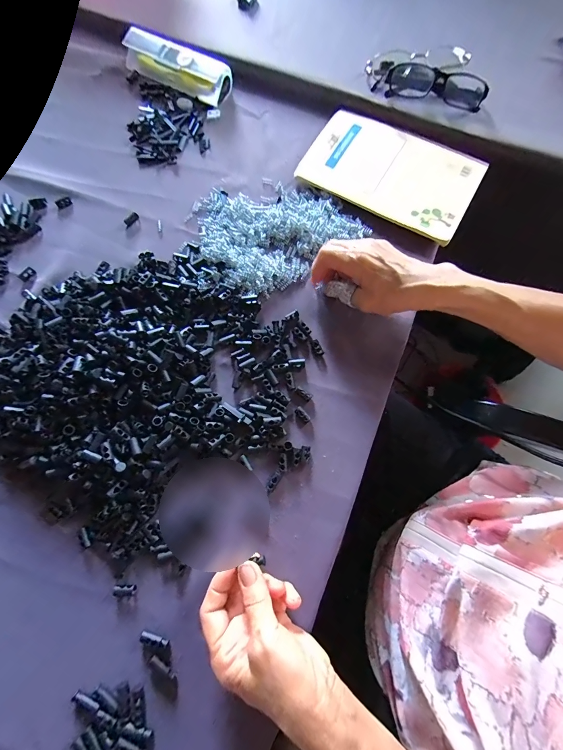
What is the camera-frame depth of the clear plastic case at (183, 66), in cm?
43.8
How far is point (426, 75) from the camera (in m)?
0.402
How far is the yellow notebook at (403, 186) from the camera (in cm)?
39.1
